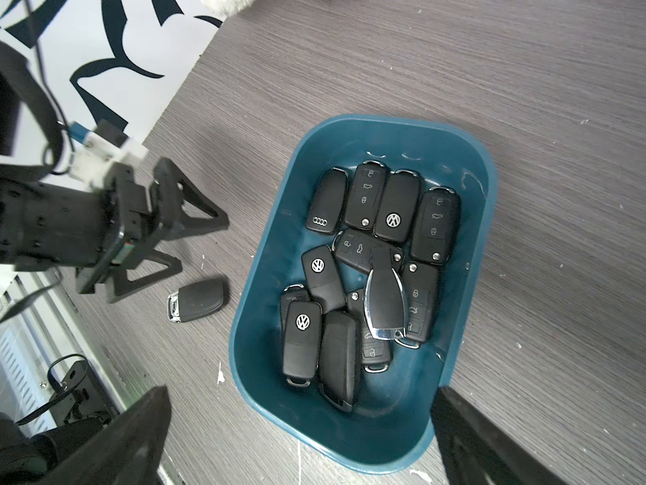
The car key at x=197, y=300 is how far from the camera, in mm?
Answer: 308 mm
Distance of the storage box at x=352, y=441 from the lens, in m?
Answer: 0.205 m
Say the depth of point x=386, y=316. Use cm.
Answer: 23.1 cm
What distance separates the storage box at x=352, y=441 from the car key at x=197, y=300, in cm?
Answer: 21.2 cm
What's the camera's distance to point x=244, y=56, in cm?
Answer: 39.9 cm
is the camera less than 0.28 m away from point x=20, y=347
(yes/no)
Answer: no
